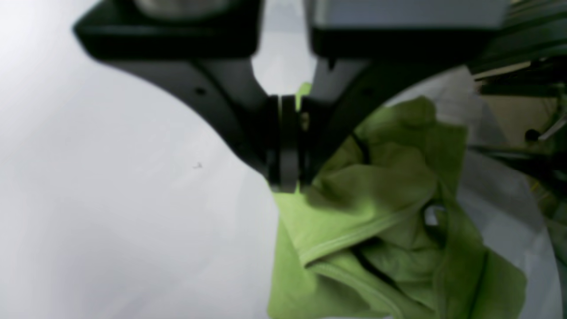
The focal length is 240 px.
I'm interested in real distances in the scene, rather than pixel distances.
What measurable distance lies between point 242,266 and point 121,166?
13.5cm

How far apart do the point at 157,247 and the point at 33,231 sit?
0.093 metres

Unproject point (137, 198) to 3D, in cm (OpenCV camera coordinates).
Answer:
(-12.1, 3.2, 20.0)

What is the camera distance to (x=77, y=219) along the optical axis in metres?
0.191

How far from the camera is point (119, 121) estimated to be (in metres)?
0.197

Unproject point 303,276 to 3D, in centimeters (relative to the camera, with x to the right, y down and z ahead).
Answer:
(1.4, 8.1, 16.6)

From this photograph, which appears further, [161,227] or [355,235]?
[161,227]

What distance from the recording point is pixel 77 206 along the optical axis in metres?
0.191

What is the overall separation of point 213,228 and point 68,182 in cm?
11.8

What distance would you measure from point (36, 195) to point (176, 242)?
11.2 cm

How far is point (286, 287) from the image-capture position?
0.172m

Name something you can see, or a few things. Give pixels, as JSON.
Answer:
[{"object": "T-shirt", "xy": [376, 199]}]

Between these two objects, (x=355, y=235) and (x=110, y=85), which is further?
(x=110, y=85)

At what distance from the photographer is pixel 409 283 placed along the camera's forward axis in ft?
0.536

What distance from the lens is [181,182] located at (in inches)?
8.06

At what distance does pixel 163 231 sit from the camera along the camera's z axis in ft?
0.668

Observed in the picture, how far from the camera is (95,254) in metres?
0.194
